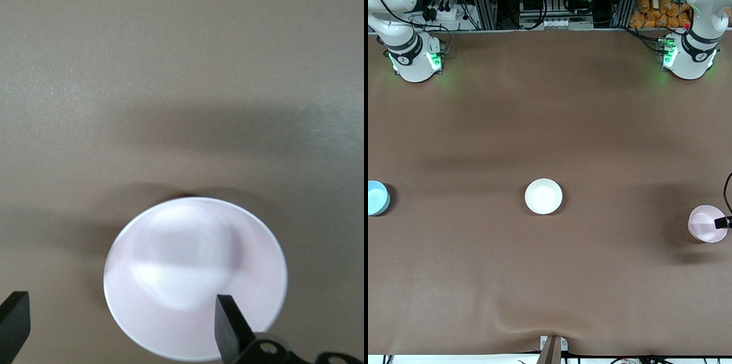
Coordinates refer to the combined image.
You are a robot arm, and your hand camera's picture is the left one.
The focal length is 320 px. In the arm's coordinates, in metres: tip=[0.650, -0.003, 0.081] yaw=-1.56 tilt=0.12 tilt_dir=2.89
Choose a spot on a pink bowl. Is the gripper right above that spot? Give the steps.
Pink bowl: at (195, 275)
Where the gripper would land: (132, 255)
Gap right in the picture ≈ 0.049 m
Gap up in the picture ≈ -0.021 m
Picture right, in the arm's axes = (cos(yaw), sin(yaw)) = (cos(-1.56), sin(-1.56)) = (0.011, -1.000)
Picture up, in the arm's axes = (-sin(yaw), cos(yaw)) = (1.000, 0.011)
Move = gap right × picture right + gap up × picture up = 0.049 × (0.011, -1.000) + (-0.021) × (1.000, 0.011) = (-0.020, -0.049) m
New position = tip + move = (0.650, -0.003) + (-0.020, -0.049) = (0.630, -0.052) m
Length of the move = √((-0.020)² + (-0.049)²) = 0.053 m
Lined up (within 0.02 m)? 0.053 ≥ 0.02, so no
